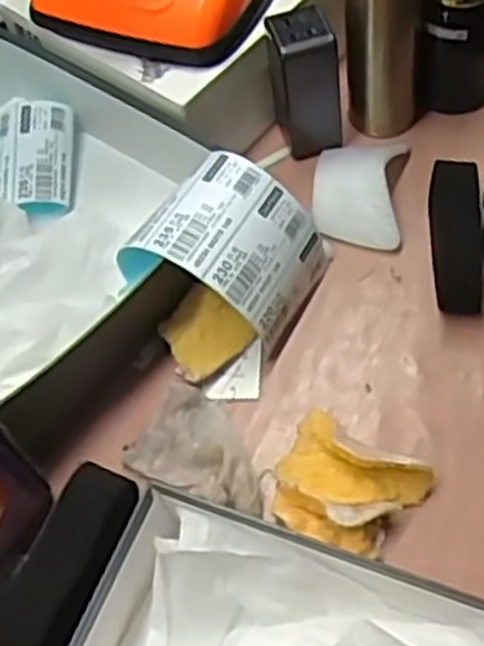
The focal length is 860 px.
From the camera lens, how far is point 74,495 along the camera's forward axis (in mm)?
610

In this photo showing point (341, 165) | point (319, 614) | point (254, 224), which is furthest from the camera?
point (341, 165)

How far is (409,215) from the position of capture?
2.364 ft

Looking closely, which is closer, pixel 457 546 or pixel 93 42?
pixel 457 546

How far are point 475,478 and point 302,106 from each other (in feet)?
1.105

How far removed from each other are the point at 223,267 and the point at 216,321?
73 mm

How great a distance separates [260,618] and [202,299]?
0.792ft

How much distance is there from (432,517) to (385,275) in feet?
0.649

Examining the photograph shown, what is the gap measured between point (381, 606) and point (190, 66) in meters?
0.419

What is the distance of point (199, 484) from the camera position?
2.067 feet

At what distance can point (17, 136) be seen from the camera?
766 millimetres

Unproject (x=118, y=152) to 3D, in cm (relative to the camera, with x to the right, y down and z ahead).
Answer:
(-11.2, -15.7, 79.2)

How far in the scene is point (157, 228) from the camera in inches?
25.07

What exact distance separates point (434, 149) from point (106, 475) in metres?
0.390

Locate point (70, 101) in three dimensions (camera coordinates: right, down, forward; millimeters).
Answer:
(-156, -203, 794)

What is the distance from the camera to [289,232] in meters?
0.652

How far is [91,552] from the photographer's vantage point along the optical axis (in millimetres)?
599

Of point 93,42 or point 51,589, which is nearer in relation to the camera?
point 51,589

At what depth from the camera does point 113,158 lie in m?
0.789

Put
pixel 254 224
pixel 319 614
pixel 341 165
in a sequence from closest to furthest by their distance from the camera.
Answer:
pixel 319 614 < pixel 254 224 < pixel 341 165

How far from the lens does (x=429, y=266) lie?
2.293ft

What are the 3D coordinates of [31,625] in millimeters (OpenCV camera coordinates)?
(-127, 185, 579)

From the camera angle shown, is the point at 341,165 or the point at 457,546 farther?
the point at 341,165
